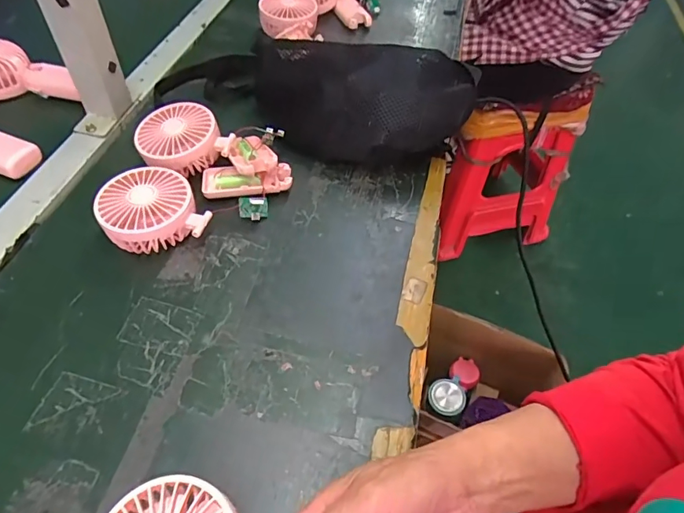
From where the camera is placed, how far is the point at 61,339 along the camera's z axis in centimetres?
38.5

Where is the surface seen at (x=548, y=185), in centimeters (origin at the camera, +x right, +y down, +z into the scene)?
(56.4, -19.4, 125.0)

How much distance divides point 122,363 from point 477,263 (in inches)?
43.83

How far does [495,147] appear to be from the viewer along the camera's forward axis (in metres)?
1.145

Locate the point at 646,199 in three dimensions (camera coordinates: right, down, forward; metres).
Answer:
(0.995, -0.186, 1.493)

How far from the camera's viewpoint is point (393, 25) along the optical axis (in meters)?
0.741

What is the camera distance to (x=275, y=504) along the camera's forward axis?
0.317 metres

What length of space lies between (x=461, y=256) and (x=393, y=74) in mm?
904

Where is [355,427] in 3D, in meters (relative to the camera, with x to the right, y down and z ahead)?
(0.010, 0.132, 0.352)

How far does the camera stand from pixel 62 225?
459mm

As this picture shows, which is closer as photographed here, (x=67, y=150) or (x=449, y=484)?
(x=449, y=484)

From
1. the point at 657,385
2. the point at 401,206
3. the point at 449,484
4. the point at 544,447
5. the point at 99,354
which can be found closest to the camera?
the point at 449,484

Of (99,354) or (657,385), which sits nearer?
(657,385)

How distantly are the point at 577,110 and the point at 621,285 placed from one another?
63.4 cm

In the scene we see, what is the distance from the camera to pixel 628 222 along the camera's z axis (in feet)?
4.876

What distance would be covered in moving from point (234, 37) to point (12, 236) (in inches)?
16.77

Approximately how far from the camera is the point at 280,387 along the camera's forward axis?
369 millimetres

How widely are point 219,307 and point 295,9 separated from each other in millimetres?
470

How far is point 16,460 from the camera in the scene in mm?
328

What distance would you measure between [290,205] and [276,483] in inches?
10.82

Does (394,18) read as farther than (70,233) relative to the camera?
Yes

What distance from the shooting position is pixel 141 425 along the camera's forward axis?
0.347 metres

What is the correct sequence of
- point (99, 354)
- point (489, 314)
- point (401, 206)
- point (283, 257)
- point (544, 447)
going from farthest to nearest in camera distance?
point (489, 314) → point (401, 206) → point (283, 257) → point (99, 354) → point (544, 447)
